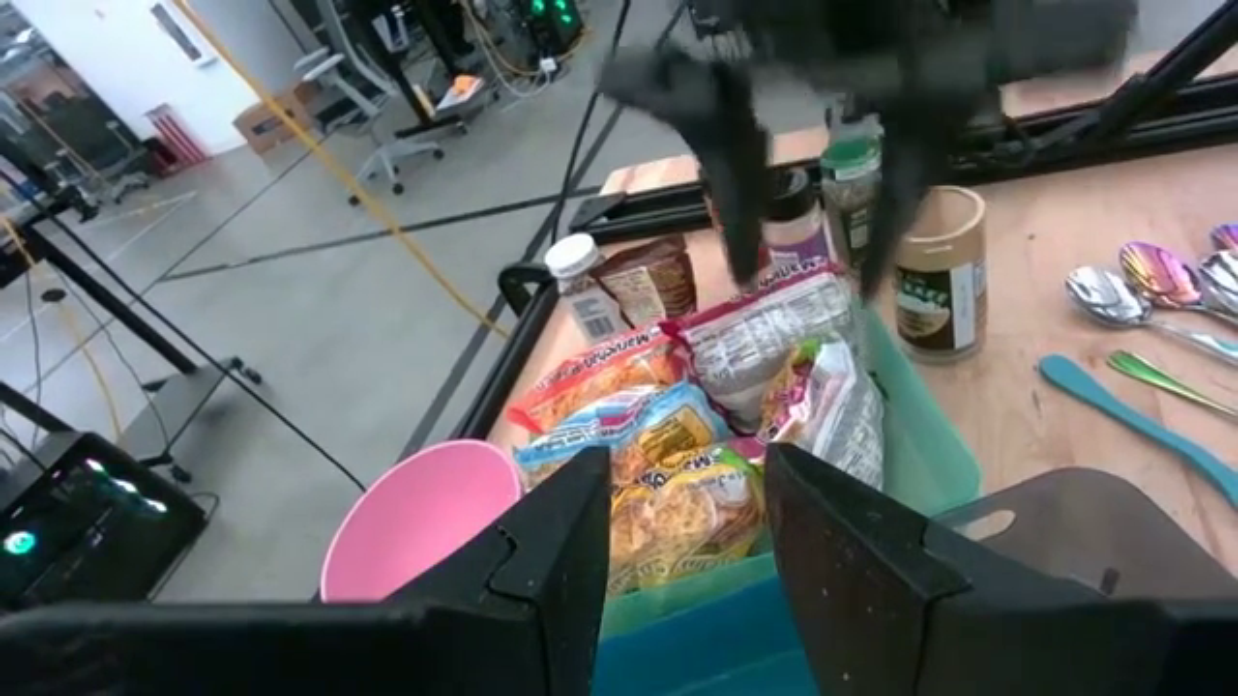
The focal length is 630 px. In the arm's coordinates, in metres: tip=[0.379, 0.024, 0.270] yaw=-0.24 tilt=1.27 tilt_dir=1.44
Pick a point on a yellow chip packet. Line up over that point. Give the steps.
Yellow chip packet: at (658, 464)
Going straight down, the gripper lands: below the image
Offset right in the image ≈ -0.055 m
Offset up in the image ≈ 0.165 m
Image right, in the arm's axes = (cos(yaw), sin(yaw)) = (cos(-0.24), sin(-0.24)) = (0.971, -0.238)
Image up, in the arm's axes = (-sin(yaw), cos(yaw)) = (0.238, 0.971)
Move = offset right × image right + offset up × image up = -0.055 × (0.971, -0.238) + 0.165 × (0.238, 0.971) = (-0.014, 0.173) m
New position = tip + move = (0.379, 0.024) + (-0.014, 0.173) = (0.365, 0.197) m
Distance to move = √((-0.014)² + 0.173²) = 0.174 m
Already lined up (within 0.02 m)? 0.174 ≥ 0.02, so no
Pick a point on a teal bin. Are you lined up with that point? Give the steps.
Teal bin: at (921, 416)
Going straight down, the gripper lands: below the image
Offset right in the image ≈ 0.095 m
Offset up in the image ≈ 0.190 m
Image right, in the arm's axes = (cos(yaw), sin(yaw)) = (cos(-0.24), sin(-0.24)) = (0.971, -0.238)
Image up, in the arm's axes = (-sin(yaw), cos(yaw)) = (0.238, 0.971)
Move = offset right × image right + offset up × image up = 0.095 × (0.971, -0.238) + 0.190 × (0.238, 0.971) = (0.137, 0.162) m
New position = tip + move = (0.379, 0.024) + (0.137, 0.162) = (0.516, 0.186) m
Distance to move = √(0.137² + 0.162²) = 0.212 m
Lined up (within 0.02 m)? 0.212 ≥ 0.02, so no
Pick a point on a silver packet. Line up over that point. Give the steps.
Silver packet: at (774, 350)
Going straight down, the gripper lands: below the image
Offset right in the image ≈ 0.024 m
Offset up in the image ≈ 0.233 m
Image right, in the arm's axes = (cos(yaw), sin(yaw)) = (cos(-0.24), sin(-0.24)) = (0.971, -0.238)
Image up, in the arm's axes = (-sin(yaw), cos(yaw)) = (0.238, 0.971)
Move = offset right × image right + offset up × image up = 0.024 × (0.971, -0.238) + 0.233 × (0.238, 0.971) = (0.079, 0.221) m
New position = tip + move = (0.379, 0.024) + (0.079, 0.221) = (0.458, 0.245) m
Distance to move = √(0.079² + 0.221²) = 0.235 m
Already lined up (within 0.02 m)? 0.235 ≥ 0.02, so no
